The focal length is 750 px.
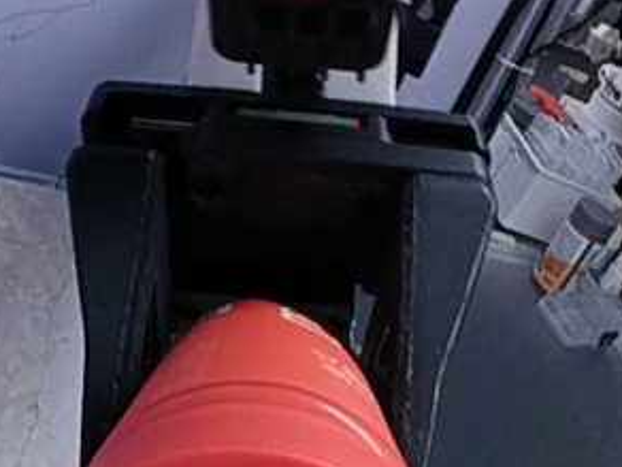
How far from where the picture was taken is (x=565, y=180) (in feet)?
2.781

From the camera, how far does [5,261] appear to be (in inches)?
21.23

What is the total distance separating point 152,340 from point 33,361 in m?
0.365

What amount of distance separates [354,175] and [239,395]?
0.084 metres

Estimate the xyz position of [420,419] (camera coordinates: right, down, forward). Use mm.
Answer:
(22, 36, 142)

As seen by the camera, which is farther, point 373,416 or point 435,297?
point 435,297

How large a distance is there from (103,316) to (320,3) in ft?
0.244

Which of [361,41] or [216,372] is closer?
[216,372]

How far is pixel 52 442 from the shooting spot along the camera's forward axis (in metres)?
0.435

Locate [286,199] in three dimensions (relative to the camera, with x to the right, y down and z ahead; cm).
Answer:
(-0.6, -0.8, 17.2)

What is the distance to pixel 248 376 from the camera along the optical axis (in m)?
0.101

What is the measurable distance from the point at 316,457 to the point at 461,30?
695 mm

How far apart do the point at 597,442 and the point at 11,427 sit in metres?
0.508

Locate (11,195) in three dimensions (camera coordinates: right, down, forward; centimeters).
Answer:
(-25.3, -3.3, 60.4)

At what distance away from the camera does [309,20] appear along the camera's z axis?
13.3 cm

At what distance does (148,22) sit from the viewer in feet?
2.127

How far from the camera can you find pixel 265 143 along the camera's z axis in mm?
167

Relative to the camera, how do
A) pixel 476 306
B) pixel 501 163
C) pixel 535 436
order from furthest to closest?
pixel 501 163 → pixel 476 306 → pixel 535 436

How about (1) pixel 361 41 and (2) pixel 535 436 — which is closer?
(1) pixel 361 41

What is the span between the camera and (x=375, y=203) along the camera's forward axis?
172 mm

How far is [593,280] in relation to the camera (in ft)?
2.803

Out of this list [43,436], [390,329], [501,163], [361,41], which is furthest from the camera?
[501,163]
